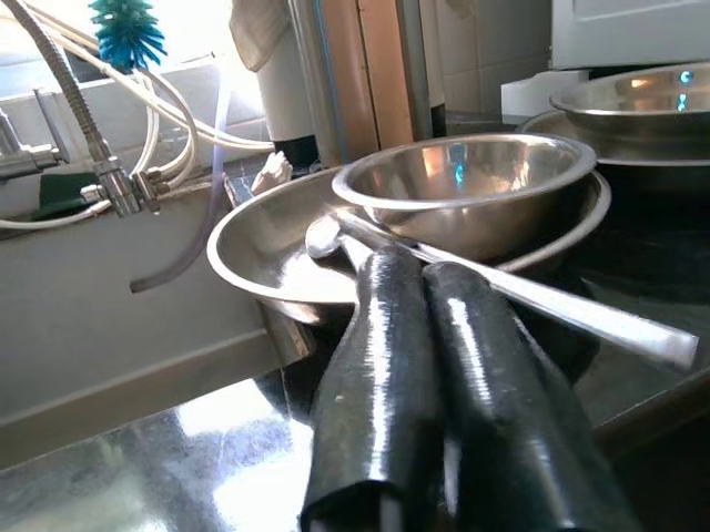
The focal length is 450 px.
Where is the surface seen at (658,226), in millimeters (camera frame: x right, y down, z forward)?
(151, -16, 222)

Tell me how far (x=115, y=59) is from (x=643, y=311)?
43.7 cm

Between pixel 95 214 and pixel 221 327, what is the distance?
8.33 inches

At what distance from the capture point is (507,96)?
612 mm

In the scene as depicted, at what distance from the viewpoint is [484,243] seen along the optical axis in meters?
0.191

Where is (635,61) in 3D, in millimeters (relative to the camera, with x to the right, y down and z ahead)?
(281, -199, 449)

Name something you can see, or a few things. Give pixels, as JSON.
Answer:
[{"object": "metal spoon", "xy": [566, 309]}]

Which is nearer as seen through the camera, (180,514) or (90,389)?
(180,514)

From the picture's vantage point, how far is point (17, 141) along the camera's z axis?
0.480 metres

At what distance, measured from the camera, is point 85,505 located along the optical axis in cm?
12.7

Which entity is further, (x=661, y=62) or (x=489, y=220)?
(x=661, y=62)

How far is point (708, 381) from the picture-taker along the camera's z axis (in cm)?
13.5

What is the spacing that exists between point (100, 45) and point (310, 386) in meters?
0.381

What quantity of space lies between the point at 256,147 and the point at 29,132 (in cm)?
24.8

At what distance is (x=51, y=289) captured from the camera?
1.718 ft

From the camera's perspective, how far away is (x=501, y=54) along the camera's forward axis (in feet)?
2.259

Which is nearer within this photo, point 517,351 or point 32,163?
point 517,351

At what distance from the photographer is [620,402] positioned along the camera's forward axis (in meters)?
0.130
